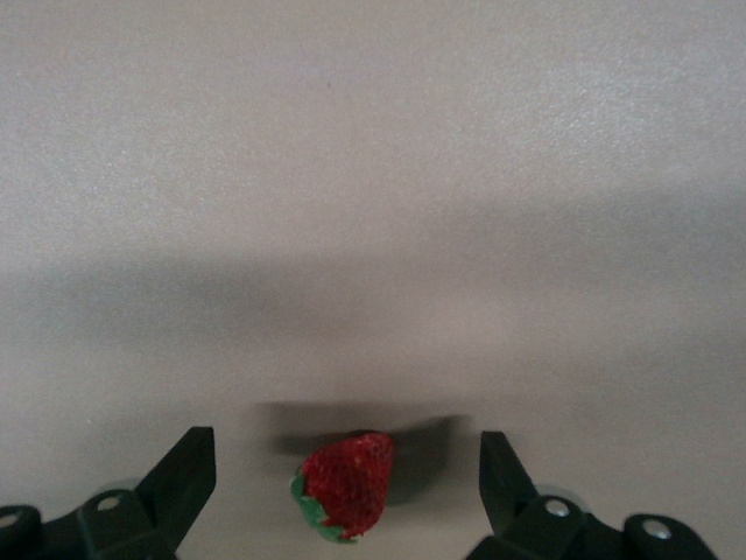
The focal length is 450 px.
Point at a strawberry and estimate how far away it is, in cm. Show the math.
Location: (340, 484)
Opposite edges: (295, 476), (386, 492)
Apparent size = sqrt((386 - 295)^2 + (492 - 476)^2) = 92 px
True size ≈ 3.0 cm
Distance from the camera = focal length * true size / apparent size = 450 * 3.0 / 92 = 14.7 cm
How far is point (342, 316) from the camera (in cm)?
15.6
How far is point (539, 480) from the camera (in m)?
0.162
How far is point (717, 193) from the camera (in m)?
0.143
